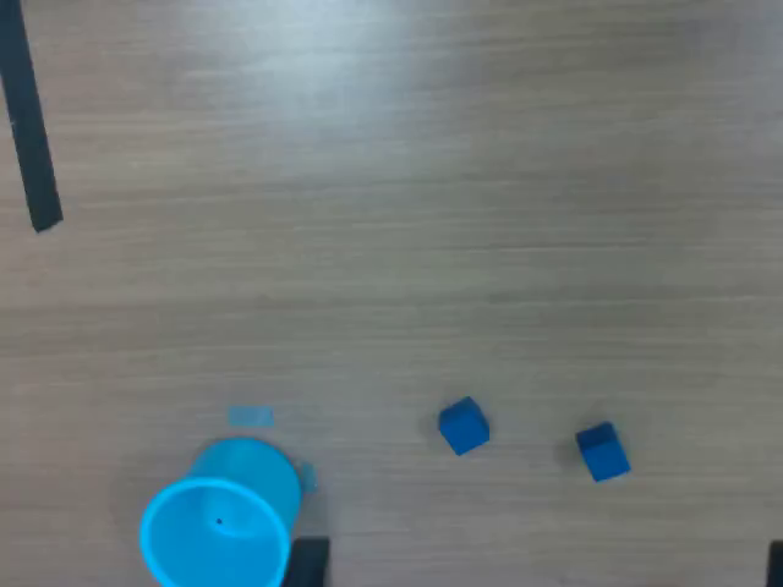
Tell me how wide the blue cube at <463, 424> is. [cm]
2.9
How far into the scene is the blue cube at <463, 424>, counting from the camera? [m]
0.497
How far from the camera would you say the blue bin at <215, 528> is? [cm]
55.9
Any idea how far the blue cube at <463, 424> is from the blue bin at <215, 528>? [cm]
20.8
